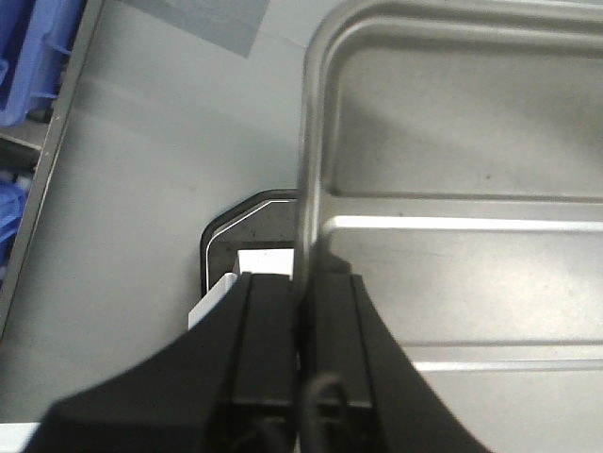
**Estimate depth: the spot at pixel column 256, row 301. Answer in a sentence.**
In camera coordinates, the spot at pixel column 256, row 301 has a depth of 10.7 centimetres.

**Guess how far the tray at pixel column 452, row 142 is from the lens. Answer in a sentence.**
The depth of the tray at pixel column 452, row 142 is 15.7 centimetres.

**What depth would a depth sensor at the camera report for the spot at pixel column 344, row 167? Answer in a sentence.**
Along the camera's viewing axis, the spot at pixel column 344, row 167 is 15.3 centimetres out.

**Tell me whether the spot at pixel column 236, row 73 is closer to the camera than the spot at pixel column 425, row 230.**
no

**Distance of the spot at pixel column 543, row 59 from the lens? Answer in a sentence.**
From the viewpoint of this photo, the spot at pixel column 543, row 59 is 15.3 centimetres away.

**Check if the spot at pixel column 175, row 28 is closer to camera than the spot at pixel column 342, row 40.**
no

